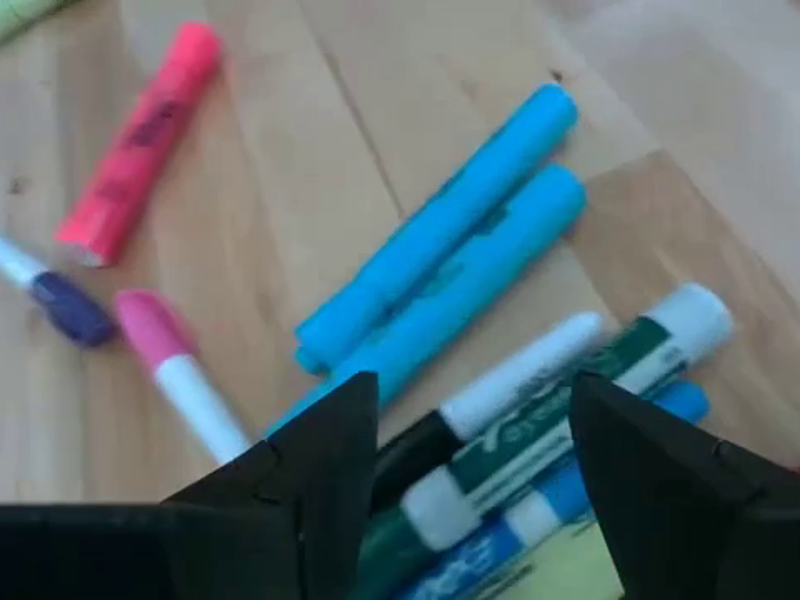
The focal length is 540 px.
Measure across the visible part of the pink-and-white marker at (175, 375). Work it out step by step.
Real size ≈ 1.3 cm
Opposite edges: (158, 387), (198, 362)
Size in the image = √((198 − 158)² + (387 − 362)²) = 47 px
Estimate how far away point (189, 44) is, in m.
0.23
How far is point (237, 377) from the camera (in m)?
0.17
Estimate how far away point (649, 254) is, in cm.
16.4
